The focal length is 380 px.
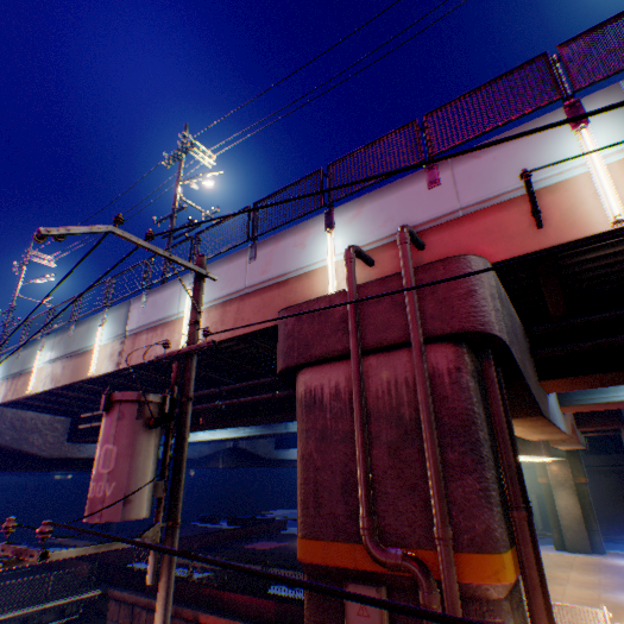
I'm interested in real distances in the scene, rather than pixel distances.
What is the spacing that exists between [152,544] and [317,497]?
3.74m

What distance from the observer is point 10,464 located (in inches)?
757

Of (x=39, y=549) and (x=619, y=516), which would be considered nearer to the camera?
(x=39, y=549)

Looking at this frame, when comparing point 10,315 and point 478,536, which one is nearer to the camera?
point 478,536

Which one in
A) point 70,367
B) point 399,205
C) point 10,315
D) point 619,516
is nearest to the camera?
point 399,205

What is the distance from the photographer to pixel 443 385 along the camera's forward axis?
5670 mm

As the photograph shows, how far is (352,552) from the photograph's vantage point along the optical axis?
5719mm

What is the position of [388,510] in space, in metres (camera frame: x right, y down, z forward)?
(1.11, 2.90, 5.60)

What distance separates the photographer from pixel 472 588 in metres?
4.76

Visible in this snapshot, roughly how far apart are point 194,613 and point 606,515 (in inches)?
1464

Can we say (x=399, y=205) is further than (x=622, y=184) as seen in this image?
Yes

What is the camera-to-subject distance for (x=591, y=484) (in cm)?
3632

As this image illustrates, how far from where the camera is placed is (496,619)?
182 inches

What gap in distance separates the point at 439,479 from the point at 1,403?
21.0 metres

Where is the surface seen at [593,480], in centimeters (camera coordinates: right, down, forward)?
(2696, 1612, 3628)

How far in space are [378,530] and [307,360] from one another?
298 cm

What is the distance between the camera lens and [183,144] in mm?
16378

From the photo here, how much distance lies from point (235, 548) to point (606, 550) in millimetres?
27993

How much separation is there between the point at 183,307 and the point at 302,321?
5.45 metres

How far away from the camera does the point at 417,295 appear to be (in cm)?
625

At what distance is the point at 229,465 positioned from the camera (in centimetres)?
3031

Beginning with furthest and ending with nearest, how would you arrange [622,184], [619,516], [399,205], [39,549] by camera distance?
[619,516], [399,205], [622,184], [39,549]

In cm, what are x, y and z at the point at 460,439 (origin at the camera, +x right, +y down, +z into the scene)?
(209, 178, 535)
